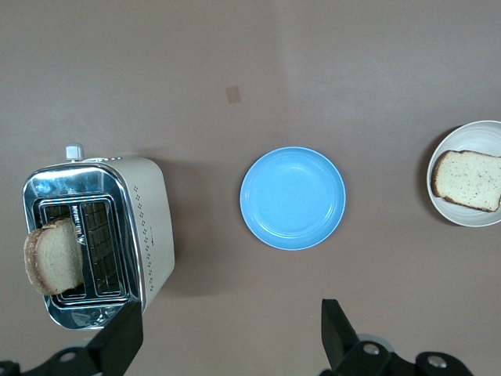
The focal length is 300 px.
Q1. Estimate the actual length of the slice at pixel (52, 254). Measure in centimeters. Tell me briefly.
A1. I'd guess 9.6 centimetres.

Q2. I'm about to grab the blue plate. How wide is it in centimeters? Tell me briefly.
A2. roughly 19.9 centimetres

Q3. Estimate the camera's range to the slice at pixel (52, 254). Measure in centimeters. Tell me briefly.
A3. Depth: 40.5 centimetres.

